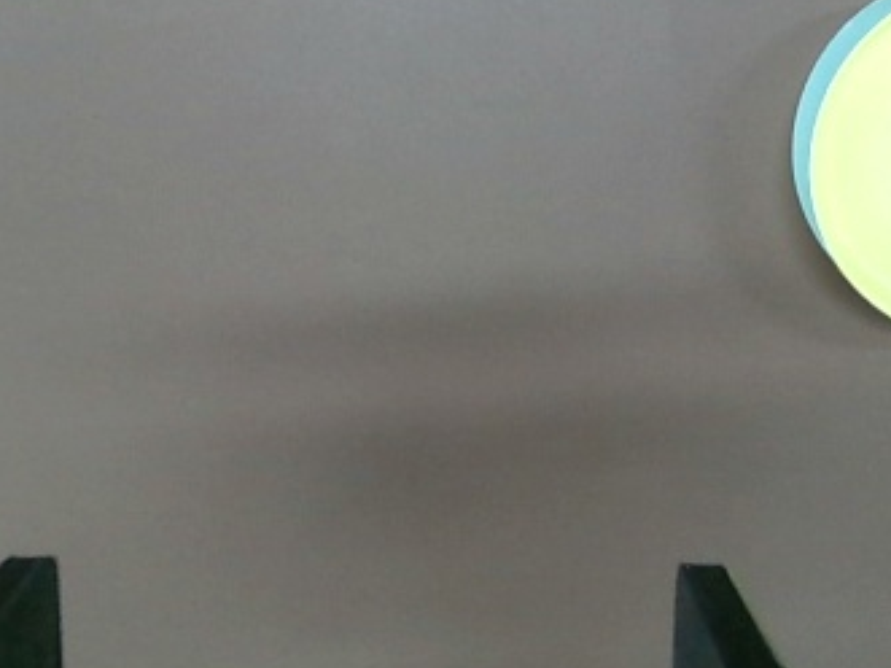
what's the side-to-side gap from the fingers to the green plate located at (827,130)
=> 20.4 centimeters right, approximately.
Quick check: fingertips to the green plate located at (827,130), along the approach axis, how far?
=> Looks like 35.9 centimeters.
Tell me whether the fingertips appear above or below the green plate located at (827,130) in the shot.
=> The fingertips appear below the green plate located at (827,130) in the shot.
